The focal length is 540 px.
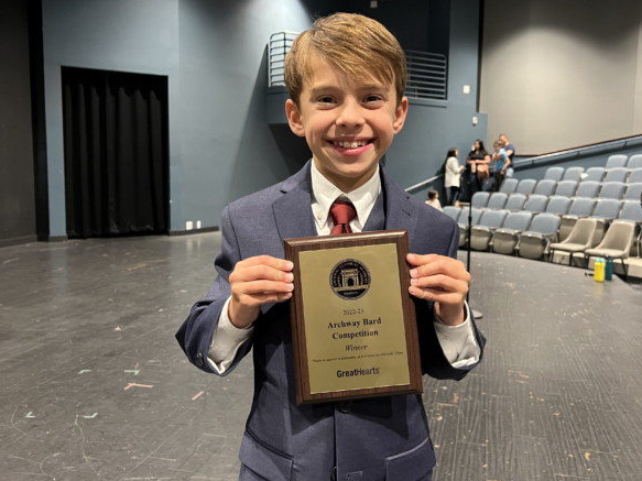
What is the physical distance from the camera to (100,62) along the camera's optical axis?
7333 mm

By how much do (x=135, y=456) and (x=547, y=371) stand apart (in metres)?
2.07

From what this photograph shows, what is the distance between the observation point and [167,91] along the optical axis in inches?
312

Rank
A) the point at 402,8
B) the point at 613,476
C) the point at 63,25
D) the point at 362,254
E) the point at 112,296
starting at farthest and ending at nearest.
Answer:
the point at 402,8, the point at 63,25, the point at 112,296, the point at 613,476, the point at 362,254

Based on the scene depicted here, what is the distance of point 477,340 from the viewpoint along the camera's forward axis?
2.79ft

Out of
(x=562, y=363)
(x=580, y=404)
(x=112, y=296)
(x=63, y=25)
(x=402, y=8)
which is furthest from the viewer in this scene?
(x=402, y=8)

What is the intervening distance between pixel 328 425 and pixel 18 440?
186 cm

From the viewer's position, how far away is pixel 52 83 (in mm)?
7175

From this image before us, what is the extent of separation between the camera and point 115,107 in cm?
780

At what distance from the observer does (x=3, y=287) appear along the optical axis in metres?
4.66

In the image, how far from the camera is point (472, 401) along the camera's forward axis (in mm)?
2530

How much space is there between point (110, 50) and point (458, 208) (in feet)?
18.3

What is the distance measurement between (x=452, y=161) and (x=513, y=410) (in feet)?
26.0

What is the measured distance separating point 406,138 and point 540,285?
18.4 feet

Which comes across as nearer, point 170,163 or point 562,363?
point 562,363

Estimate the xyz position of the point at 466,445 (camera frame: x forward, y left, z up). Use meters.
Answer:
(2.14, -0.57, -0.81)

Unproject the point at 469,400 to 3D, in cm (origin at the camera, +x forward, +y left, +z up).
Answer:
(254, -70, -75)

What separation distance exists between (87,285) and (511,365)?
11.8 feet

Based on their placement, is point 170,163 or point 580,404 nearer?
point 580,404

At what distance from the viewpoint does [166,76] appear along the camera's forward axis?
7.90 meters

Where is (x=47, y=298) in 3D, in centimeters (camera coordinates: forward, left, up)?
(429, 216, -46)

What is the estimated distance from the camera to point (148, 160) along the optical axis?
26.8 feet

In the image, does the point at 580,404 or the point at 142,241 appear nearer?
the point at 580,404
